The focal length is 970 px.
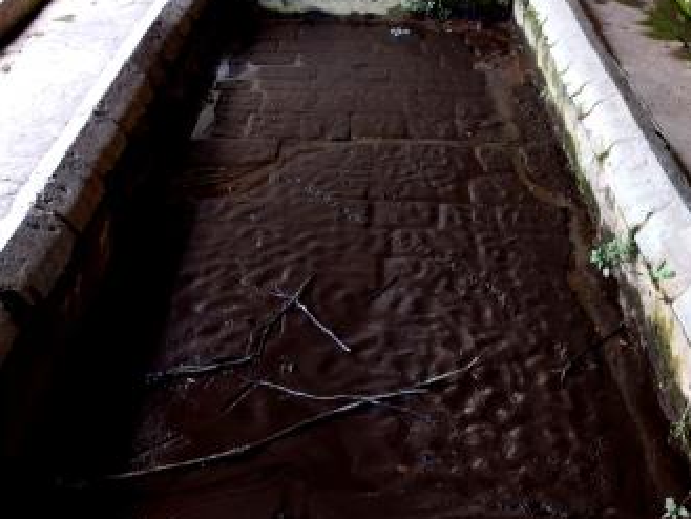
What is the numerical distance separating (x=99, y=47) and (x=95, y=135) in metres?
1.71

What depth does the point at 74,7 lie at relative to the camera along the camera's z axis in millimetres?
7682

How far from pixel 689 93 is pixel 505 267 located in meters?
1.77

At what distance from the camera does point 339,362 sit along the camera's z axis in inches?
178

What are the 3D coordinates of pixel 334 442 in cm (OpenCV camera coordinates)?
(-4, 76, 409)

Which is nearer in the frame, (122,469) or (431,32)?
(122,469)

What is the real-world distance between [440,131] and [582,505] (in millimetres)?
3612

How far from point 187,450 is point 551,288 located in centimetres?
212

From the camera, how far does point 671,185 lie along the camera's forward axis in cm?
465

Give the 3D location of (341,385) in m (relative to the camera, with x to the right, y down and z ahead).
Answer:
(-0.02, 0.56, 4.39)

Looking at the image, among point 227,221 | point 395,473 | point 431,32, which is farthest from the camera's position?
point 431,32

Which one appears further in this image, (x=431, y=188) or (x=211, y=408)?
(x=431, y=188)

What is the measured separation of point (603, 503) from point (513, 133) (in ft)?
11.8

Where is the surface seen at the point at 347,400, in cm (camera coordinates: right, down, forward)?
(1, 61, 430)

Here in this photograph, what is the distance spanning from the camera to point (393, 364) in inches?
178

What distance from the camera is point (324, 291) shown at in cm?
502

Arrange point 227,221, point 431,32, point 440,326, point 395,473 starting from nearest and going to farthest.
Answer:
point 395,473
point 440,326
point 227,221
point 431,32

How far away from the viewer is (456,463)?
3.98 meters

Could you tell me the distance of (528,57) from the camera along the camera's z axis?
8202 mm

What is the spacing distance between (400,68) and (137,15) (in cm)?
218

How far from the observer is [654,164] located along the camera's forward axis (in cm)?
489

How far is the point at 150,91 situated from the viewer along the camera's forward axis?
638cm

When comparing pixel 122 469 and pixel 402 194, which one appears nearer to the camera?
pixel 122 469
